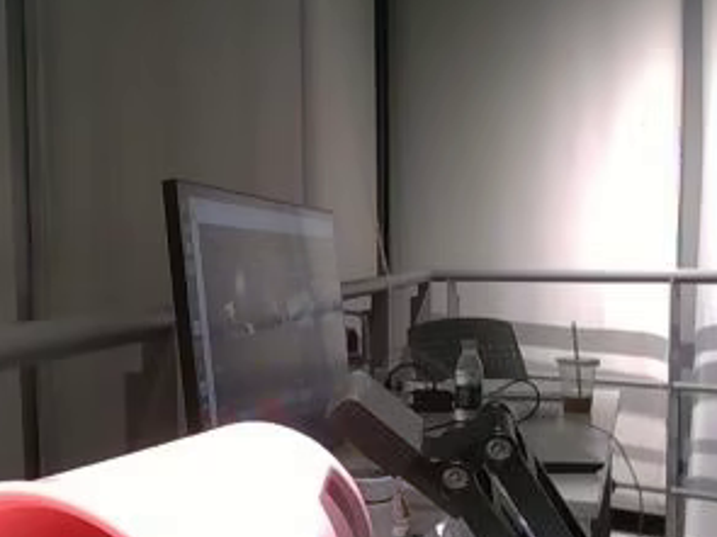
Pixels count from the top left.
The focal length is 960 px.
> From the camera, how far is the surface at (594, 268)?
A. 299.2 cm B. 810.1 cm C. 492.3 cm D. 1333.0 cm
A
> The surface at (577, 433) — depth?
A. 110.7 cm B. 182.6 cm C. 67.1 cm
B
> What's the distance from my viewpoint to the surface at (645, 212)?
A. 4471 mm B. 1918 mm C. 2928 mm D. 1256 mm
C
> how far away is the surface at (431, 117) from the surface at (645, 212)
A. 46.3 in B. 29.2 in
B
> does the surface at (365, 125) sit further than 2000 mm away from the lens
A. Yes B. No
A
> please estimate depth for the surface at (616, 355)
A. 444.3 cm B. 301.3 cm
B
